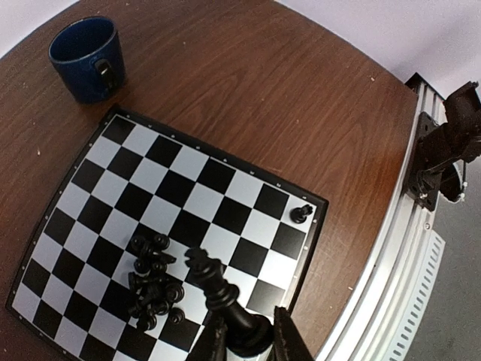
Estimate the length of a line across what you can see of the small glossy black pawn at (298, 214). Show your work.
True size ≈ 2.4 cm
Opposite edges: (291, 217), (313, 211)
Size in pixels = √((313 − 291)² + (217 − 211)²) = 23 px
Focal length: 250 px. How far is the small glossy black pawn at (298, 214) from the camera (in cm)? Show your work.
Depth = focal length × true size / size in pixels = 250 × 2.4 / 23 = 26.1 cm
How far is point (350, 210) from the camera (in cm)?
29.7
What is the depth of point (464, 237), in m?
0.321
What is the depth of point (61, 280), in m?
0.195
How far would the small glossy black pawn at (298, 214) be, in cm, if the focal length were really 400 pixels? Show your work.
Depth = focal length × true size / size in pixels = 400 × 2.4 / 23 = 41.7 cm
